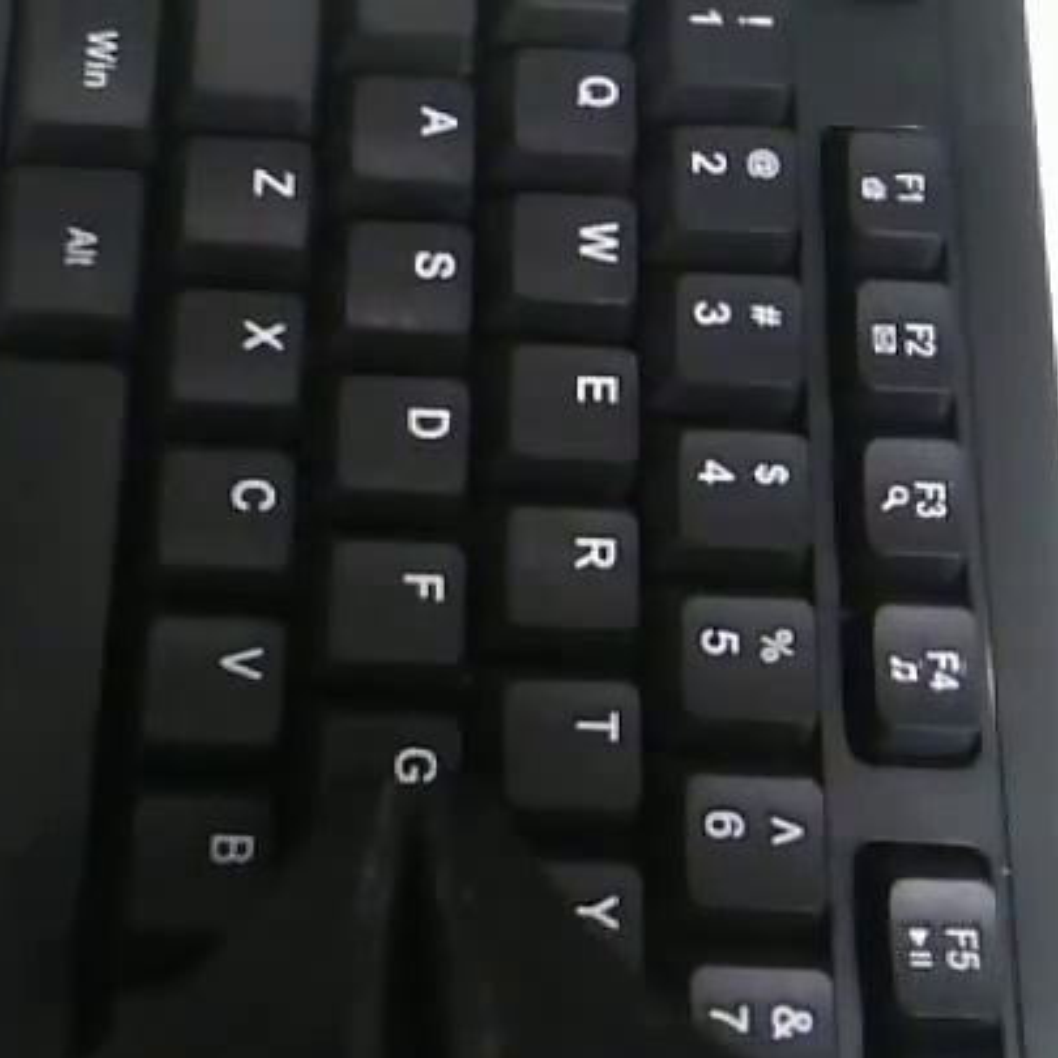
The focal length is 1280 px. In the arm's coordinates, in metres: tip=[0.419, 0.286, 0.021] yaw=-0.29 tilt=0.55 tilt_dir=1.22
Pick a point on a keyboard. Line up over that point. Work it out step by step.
Keyboard: at (518, 393)
Going straight down, the gripper lands at: (401, 925)
Error right in the image ≈ 0.012 m
Error up in the image ≈ 0.058 m
Image right, in the arm's axes = (cos(yaw), sin(yaw)) = (cos(-0.29), sin(-0.29)) = (0.958, -0.286)
Image up, in the arm's axes = (-sin(yaw), cos(yaw)) = (0.286, 0.958)
Move = error right · image right + error up · image up = 0.012 · (0.958, -0.286) + 0.058 · (0.286, 0.958) = (0.028, 0.052) m
Goal = tip + move = (0.419, 0.286) + (0.028, 0.052) = (0.447, 0.338) m
Length of the move = √(0.028² + 0.052²) = 0.059 m
Lined up before the move (within 0.02 m)? 0.059 ≥ 0.02, so no
